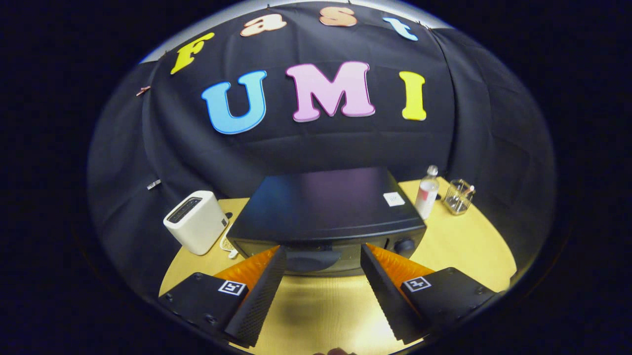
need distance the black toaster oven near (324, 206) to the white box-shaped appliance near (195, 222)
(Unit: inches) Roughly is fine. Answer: About 15 inches
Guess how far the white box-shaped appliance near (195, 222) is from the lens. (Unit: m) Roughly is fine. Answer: About 0.35 meters
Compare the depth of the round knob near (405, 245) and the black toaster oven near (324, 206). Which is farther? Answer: The black toaster oven
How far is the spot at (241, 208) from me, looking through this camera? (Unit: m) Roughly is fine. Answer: About 0.61 meters
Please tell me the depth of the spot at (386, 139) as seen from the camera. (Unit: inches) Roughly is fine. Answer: About 28 inches
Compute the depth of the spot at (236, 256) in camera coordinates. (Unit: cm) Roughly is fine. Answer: About 37 centimeters
